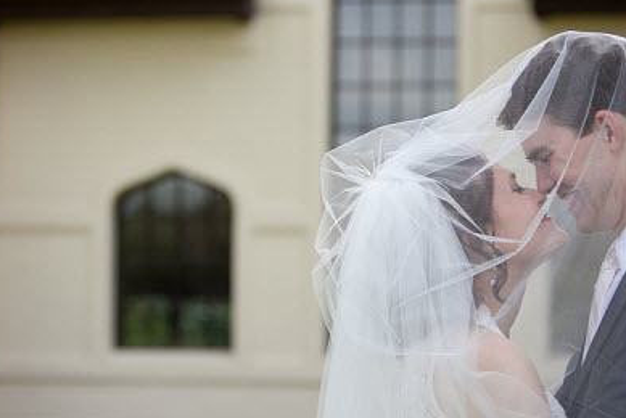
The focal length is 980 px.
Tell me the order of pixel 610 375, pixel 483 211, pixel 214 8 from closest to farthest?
pixel 610 375 → pixel 483 211 → pixel 214 8

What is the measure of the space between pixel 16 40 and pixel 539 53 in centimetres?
722

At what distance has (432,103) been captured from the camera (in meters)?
8.79

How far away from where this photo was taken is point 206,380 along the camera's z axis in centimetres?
866

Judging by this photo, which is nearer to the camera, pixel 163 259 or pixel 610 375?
pixel 610 375

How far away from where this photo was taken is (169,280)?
889 cm

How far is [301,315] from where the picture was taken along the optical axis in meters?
8.61

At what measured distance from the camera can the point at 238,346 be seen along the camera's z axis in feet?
28.4

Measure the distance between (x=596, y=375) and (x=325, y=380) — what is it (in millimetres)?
844

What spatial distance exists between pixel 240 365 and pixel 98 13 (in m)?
3.36

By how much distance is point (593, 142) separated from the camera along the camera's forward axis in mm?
2405

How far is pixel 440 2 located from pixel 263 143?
2018 millimetres

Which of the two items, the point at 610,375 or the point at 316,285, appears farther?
the point at 316,285

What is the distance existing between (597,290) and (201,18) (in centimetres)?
661

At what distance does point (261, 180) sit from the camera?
28.5 feet

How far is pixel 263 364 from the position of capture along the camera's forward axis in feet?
28.3

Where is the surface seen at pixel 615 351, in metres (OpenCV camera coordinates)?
(0.69, 0.33, 2.26)

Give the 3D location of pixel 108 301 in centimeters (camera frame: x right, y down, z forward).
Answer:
(-185, 84, 883)

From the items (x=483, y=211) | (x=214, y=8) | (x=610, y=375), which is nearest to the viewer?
(x=610, y=375)

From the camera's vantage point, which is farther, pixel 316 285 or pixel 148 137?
pixel 148 137

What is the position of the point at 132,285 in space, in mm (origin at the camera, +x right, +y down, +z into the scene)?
(-1654, 701, 8938)

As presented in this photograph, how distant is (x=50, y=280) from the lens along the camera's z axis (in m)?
8.86

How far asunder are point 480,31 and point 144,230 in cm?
348
